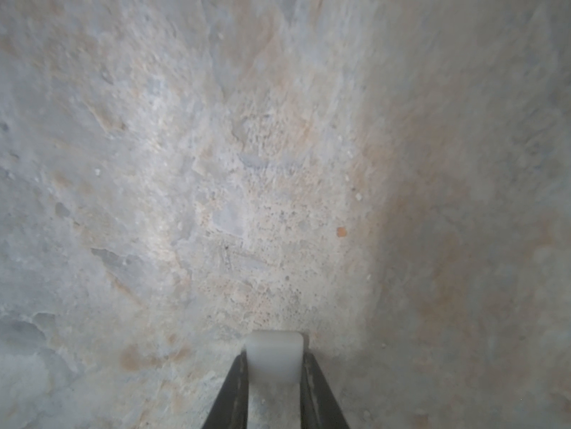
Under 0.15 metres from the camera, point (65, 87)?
Yep.
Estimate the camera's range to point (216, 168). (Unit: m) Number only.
0.080
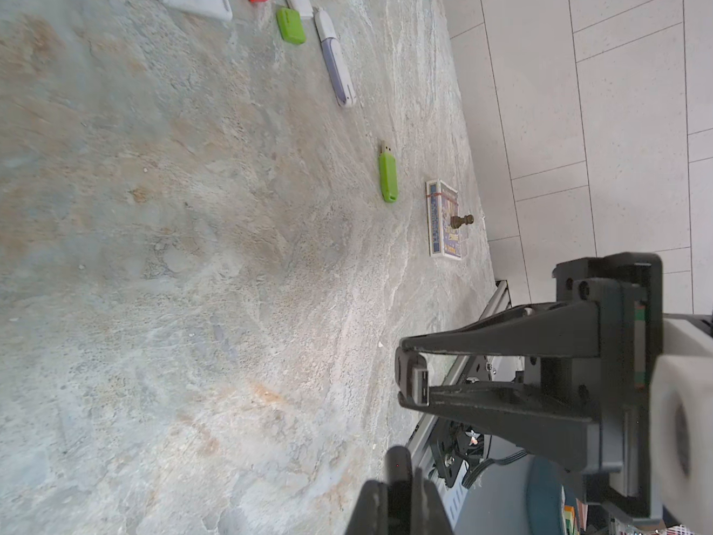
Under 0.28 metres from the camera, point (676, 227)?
Nope.
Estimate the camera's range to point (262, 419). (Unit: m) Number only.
0.220
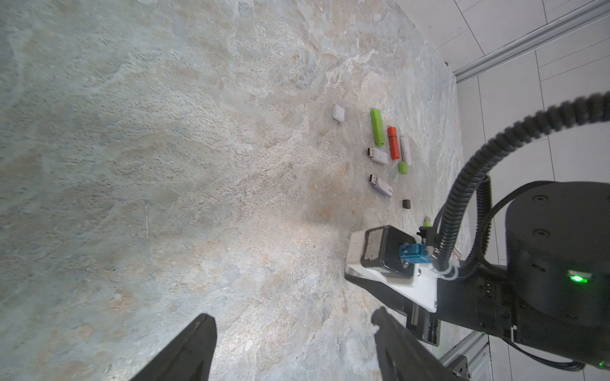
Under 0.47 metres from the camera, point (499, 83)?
Nope.
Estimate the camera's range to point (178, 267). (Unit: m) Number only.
0.166
